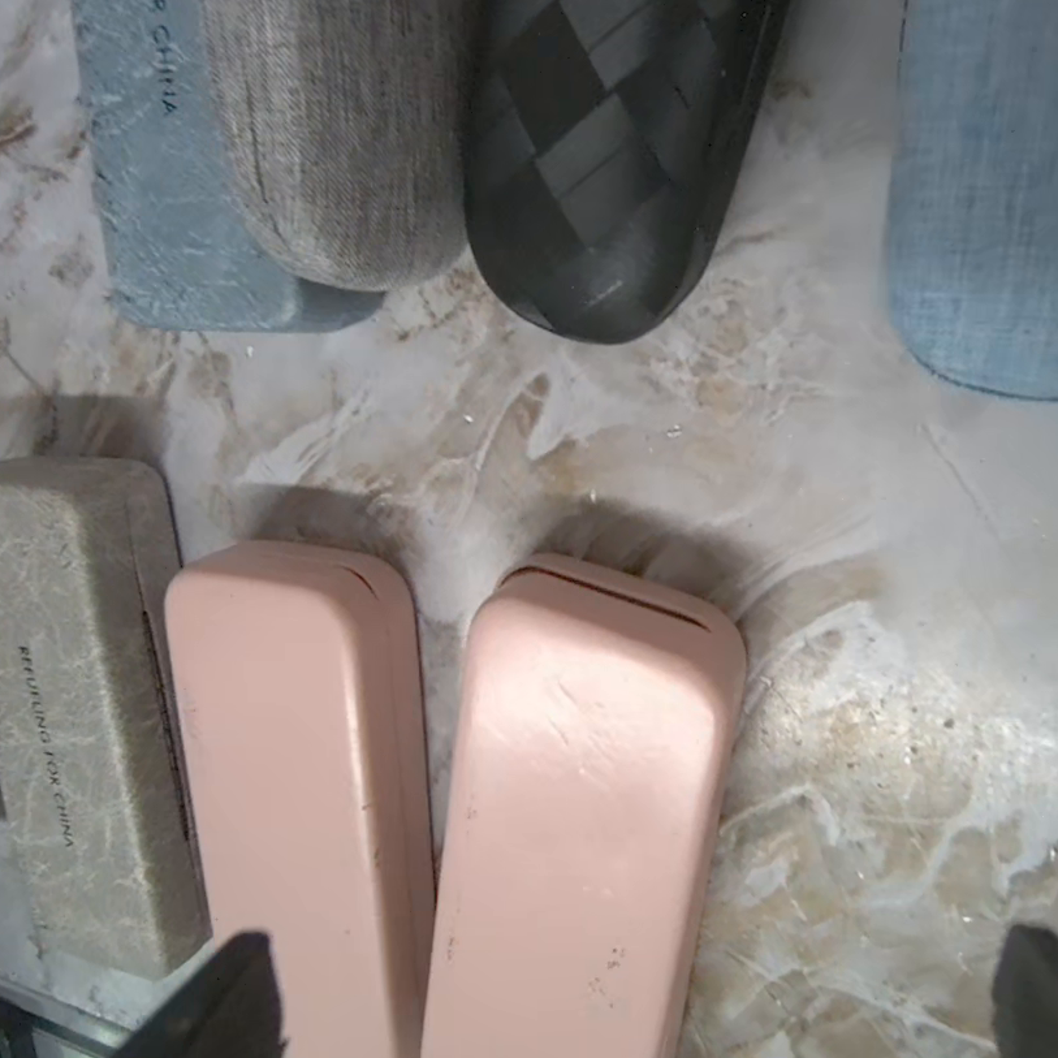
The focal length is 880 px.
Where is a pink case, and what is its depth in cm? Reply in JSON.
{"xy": [605, 665], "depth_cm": 20.1}
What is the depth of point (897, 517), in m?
0.199
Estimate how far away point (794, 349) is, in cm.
19.9
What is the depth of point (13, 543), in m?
0.265
